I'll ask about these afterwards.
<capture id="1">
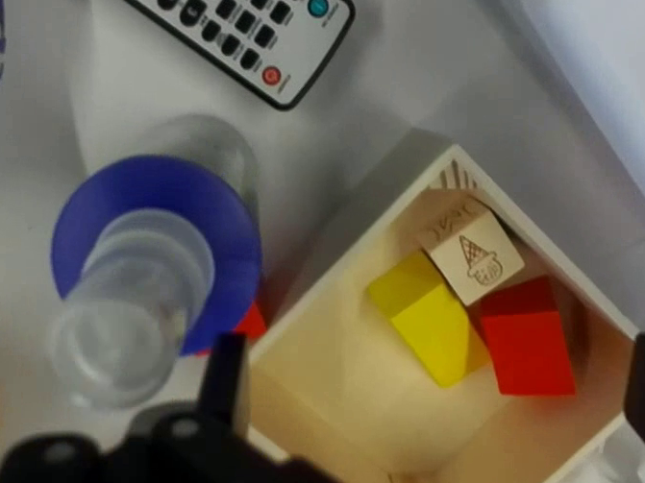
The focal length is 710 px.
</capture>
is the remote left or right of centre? left
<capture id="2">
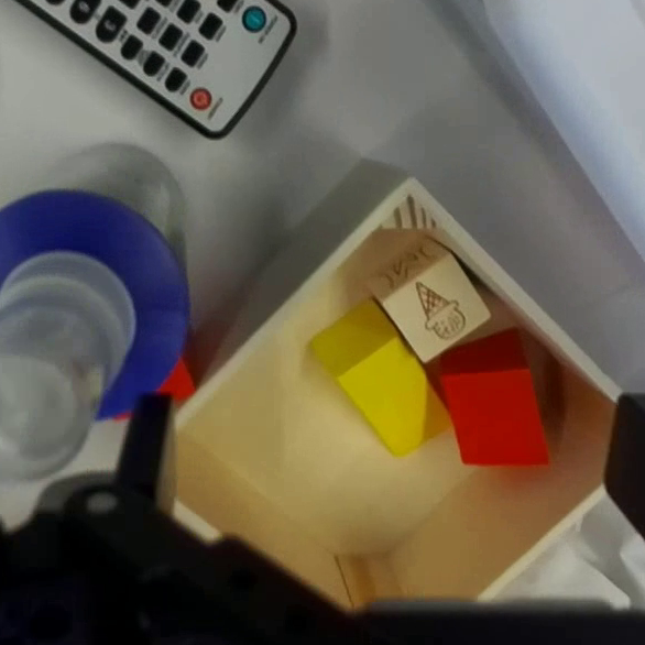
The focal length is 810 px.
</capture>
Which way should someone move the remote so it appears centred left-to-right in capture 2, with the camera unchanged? right
